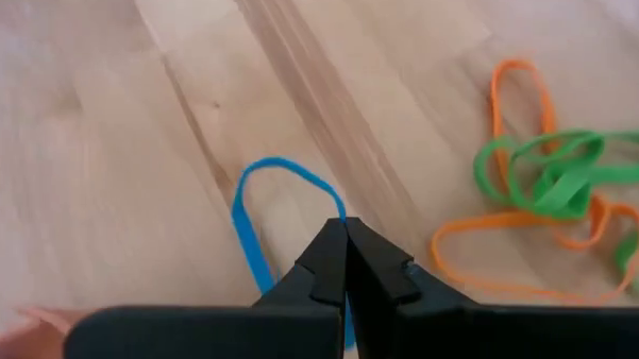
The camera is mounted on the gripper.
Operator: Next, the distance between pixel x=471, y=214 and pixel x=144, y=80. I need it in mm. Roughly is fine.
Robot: 165 millimetres
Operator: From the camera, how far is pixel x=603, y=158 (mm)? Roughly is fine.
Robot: 130 millimetres
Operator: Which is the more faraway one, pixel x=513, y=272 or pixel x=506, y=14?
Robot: Pixel x=506, y=14
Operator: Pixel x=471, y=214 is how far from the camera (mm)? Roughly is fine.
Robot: 136 millimetres
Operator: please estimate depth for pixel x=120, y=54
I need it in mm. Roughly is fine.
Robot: 177 millimetres
